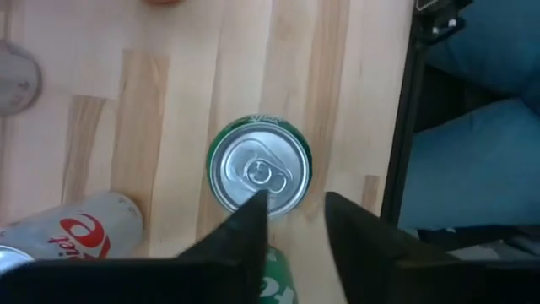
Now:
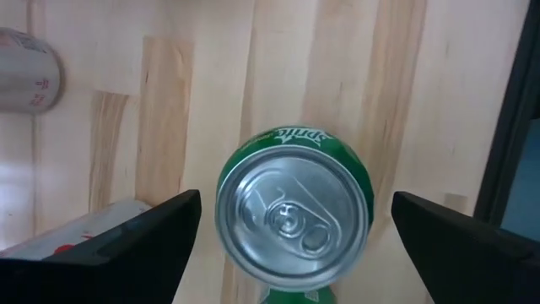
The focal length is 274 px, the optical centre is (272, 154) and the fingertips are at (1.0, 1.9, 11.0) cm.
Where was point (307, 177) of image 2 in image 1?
[271, 144]
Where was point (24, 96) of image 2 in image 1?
[6, 97]
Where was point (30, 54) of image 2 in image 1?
[14, 59]
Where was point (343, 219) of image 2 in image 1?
[294, 170]
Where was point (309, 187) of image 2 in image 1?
[273, 150]
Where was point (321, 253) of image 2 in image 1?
[280, 193]
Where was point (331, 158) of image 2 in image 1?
[287, 131]
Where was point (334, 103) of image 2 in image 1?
[283, 108]
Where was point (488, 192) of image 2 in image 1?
[393, 172]
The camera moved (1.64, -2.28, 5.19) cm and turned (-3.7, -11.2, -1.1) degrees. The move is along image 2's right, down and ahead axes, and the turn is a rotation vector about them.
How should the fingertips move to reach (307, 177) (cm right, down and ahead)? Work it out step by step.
In image 1: (271, 144)
Lens distortion: small
Without the rotation = (271, 144) rotated by (3.7, 11.2, 1.1) degrees = (326, 126)
Shift in y = 126 − 177 = -51 px
Pixels from centre = 126 − 154 = -28 px
Depth = (focal length × move down − pixels from centre × move ahead) ÷ shift = (274 × (-2.28) − (-28) × 5.19) ÷ (-51) = (-624.72 − (-145.32)) ÷ (-51) = -479.4 ÷ (-51) = 9.4 cm
Right of the camera = (x − centre x) × depth ÷ focal length = (307 − 272) × 9.4 ÷ 274 = 1.2 cm
Down from the camera = (y − centre y) × depth ÷ focal length = (177 − 154) × 9.4 ÷ 274 = 0.8 cm
From the fingertips = (right, down, depth) − fingertips = (1.2, 0.8, 9.4) − (1.0, 1.9, 11.0) = (0.2, -1.1, -1.6) cm
Would the fingertips close on that exact spot? maybe
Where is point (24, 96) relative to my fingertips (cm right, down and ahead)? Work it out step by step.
In image 1: (6, 97)
Lens distortion: small
Without the rotation = (6, 97) rotated by (3.7, 11.2, 1.1) degrees = (93, 84)
Shift in x = 93 − 24 = 69 px
Pixels from centre = 93 − 272 = -179 px
Depth = (focal length × move right − pixels from centre × move ahead) ÷ shift = (274 × 1.64 − (-179) × 5.19) ÷ 69 = (449.36 − (-929.01)) ÷ 69 = 1378.37 ÷ 69 = 20.0 cm
Right of the camera ≈ -18.4 cm
Down from the camera ≈ -4.3 cm
From the fingertips = (right, down, depth) − fingertips = (-18.4, -4.3, 20.0) − (1.0, 1.9, 11.0) = (-19.4, -6.2, 9.0) cm
Would the fingertips close on that exact spot? no
